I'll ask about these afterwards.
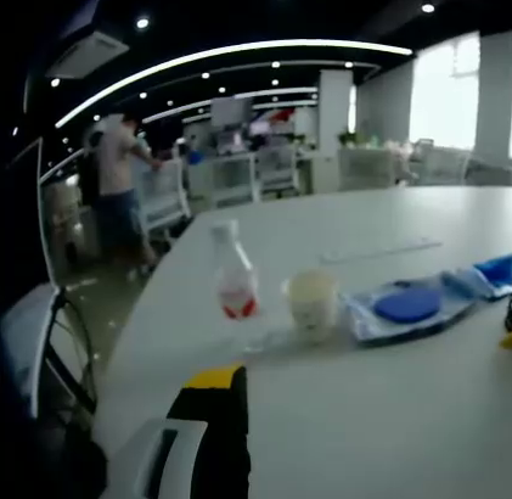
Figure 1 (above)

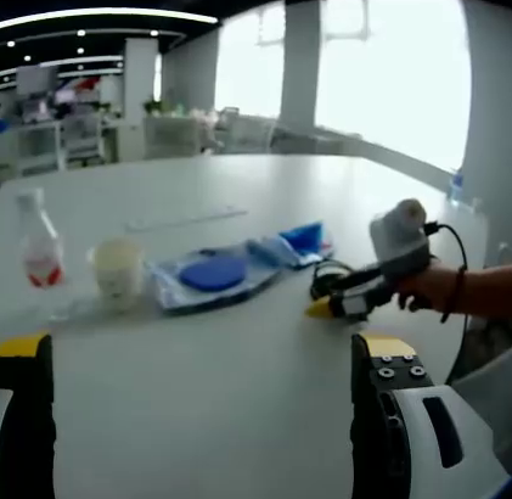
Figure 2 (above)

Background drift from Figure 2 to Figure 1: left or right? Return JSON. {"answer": "right"}
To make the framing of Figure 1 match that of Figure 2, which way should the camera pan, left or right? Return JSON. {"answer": "right"}
